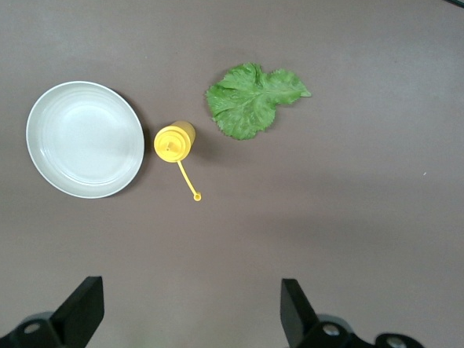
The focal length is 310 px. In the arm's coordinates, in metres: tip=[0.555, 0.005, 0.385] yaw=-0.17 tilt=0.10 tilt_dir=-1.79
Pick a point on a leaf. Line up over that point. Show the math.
Leaf: pixel (242, 100)
Going straight down, the gripper lands at: (207, 161)
Gap right in the image ≈ 0.060 m
Gap up in the image ≈ 0.104 m
Image right, in the arm's axes = (cos(yaw), sin(yaw)) = (cos(-0.17), sin(-0.17)) = (0.986, -0.169)
Image up, in the arm's axes = (-sin(yaw), cos(yaw)) = (0.169, 0.986)
Move = gap right × image right + gap up × image up = 0.060 × (0.986, -0.169) + 0.104 × (0.169, 0.986) = (0.077, 0.092) m
Goal = tip + move = (0.555, 0.005) + (0.077, 0.092) = (0.632, 0.097) m
Distance to move = √(0.077² + 0.092²) = 0.120 m
Already lined up (within 0.02 m)? 0.120 ≥ 0.02, so no
